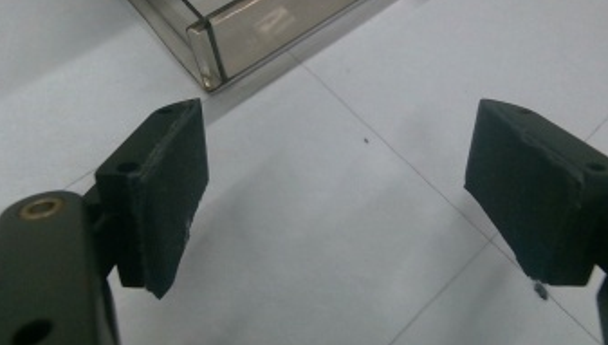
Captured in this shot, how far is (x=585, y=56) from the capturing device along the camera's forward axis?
5.46 inches

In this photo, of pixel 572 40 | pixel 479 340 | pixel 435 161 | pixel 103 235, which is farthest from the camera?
pixel 572 40

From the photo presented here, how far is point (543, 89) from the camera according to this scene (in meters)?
0.133

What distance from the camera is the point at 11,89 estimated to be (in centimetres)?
13.4

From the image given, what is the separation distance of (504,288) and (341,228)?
47mm

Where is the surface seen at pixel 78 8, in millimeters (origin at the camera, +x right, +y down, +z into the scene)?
(-87, -63, 150)

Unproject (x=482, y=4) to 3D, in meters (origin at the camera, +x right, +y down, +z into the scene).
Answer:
(0.070, -0.066, 0.150)

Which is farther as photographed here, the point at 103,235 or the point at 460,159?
the point at 460,159

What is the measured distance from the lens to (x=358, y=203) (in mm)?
116

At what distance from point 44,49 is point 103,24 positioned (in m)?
0.022

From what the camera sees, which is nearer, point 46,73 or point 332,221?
point 332,221

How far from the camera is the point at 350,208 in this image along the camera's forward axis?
0.377 feet

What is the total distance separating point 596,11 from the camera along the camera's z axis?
148 mm

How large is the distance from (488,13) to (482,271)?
101mm

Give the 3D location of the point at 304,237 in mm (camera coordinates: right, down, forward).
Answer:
(0, 18, 111)

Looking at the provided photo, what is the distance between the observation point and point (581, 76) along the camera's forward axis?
5.32 inches

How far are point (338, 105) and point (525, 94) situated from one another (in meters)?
0.065

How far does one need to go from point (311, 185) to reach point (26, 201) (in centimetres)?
7.2

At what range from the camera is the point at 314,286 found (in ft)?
0.347

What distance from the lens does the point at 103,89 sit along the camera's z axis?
0.439 feet

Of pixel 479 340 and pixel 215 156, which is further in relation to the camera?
pixel 215 156

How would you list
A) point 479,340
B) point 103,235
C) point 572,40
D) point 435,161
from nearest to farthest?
point 103,235 → point 479,340 → point 435,161 → point 572,40

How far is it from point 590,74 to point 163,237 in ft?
0.493
